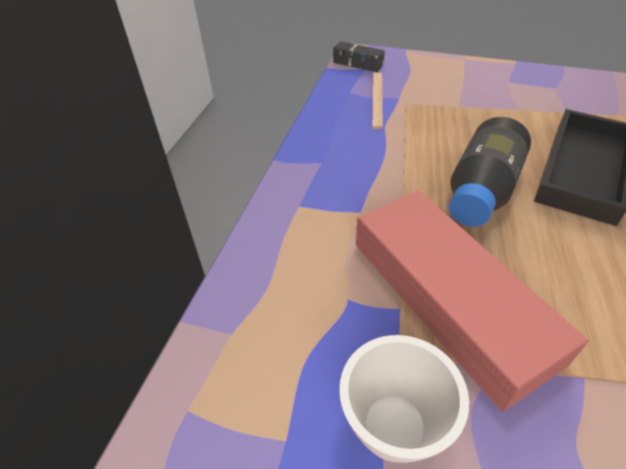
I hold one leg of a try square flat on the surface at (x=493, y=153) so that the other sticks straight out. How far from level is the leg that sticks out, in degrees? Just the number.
89
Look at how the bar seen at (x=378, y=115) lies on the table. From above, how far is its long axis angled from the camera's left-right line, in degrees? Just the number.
85
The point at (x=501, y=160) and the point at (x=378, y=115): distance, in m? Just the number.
0.155
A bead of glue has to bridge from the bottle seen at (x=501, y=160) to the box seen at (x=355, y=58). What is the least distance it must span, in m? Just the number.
0.170
